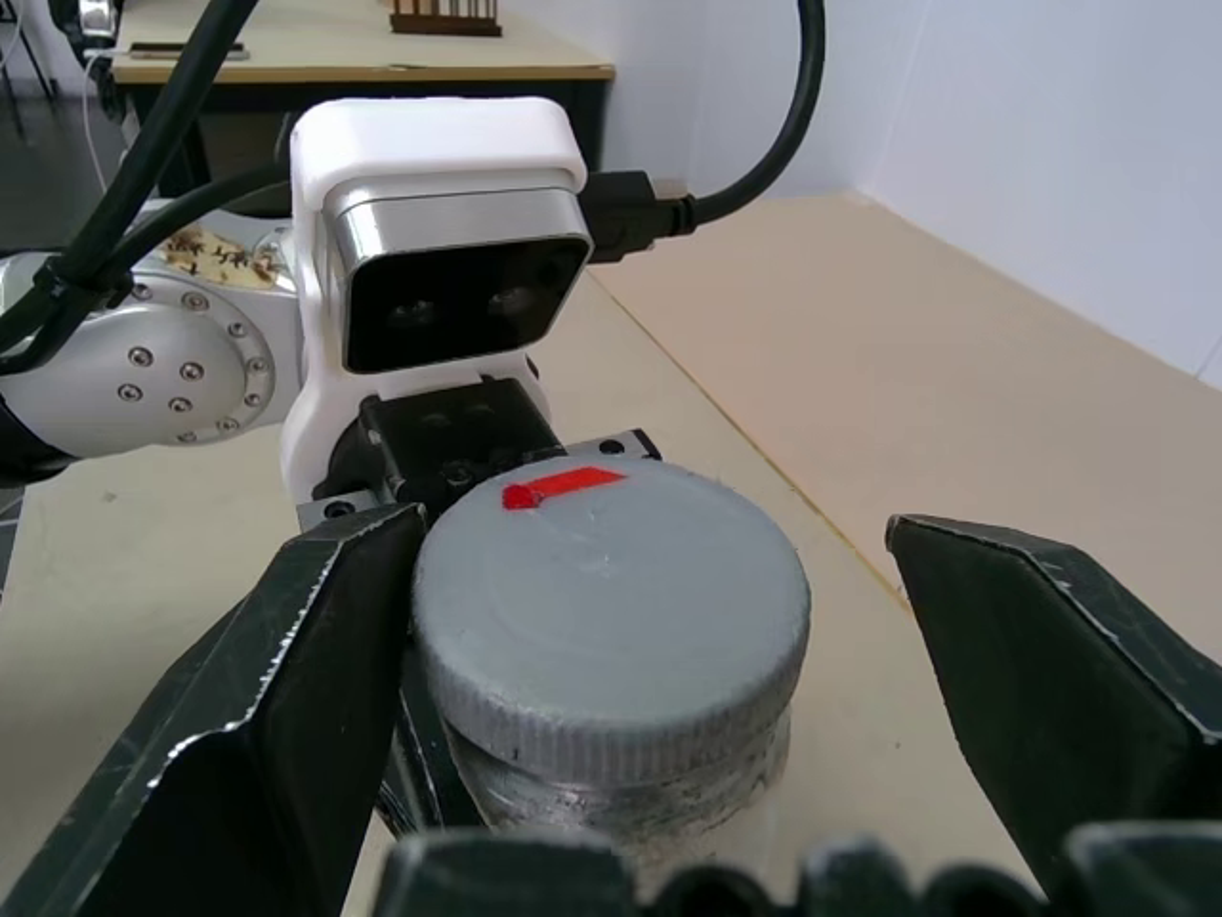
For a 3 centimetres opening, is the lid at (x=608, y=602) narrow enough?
No.
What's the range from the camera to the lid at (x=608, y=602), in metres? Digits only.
0.084
